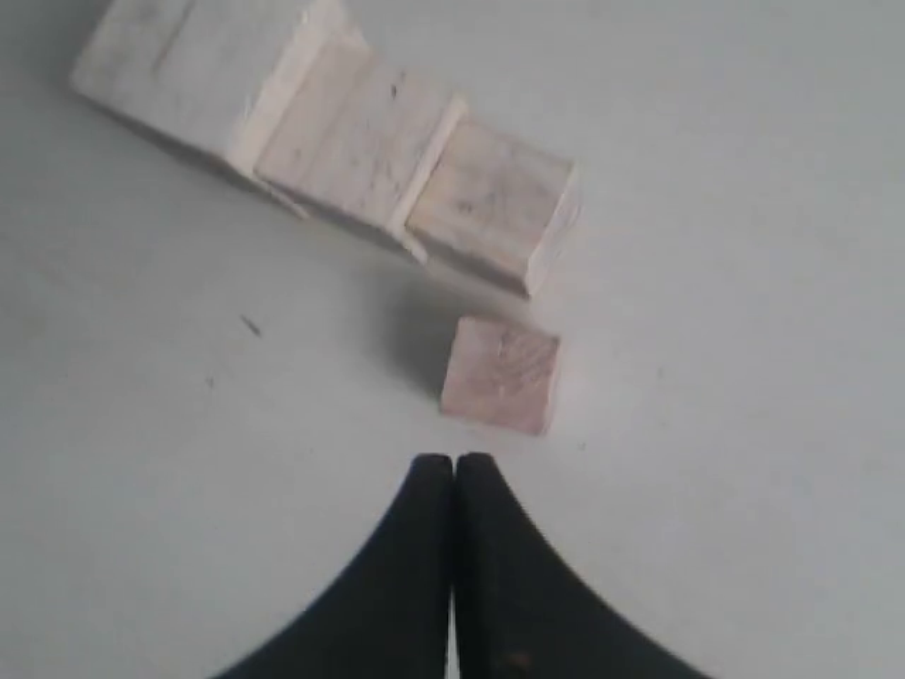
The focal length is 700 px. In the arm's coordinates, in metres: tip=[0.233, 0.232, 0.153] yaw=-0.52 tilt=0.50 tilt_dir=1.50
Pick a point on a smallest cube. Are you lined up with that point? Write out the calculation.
Smallest cube: at (501, 374)
Where the gripper would land: (530, 442)
Offset right in the picture ≈ -0.011 m
Offset up in the picture ≈ 0.024 m
Picture right, in the arm's axes = (cos(yaw), sin(yaw)) = (cos(-0.52), sin(-0.52)) = (0.868, -0.497)
Picture up, in the arm's axes = (-sin(yaw), cos(yaw)) = (0.497, 0.868)
Move = offset right × picture right + offset up × picture up = -0.011 × (0.868, -0.497) + 0.024 × (0.497, 0.868) = (0.002, 0.026) m
Goal = tip + move = (0.233, 0.232) + (0.002, 0.026) = (0.235, 0.258) m
Distance to move = √(0.002² + 0.026²) = 0.026 m
Lined up (within 0.02 m)? 0.026 ≥ 0.02, so no
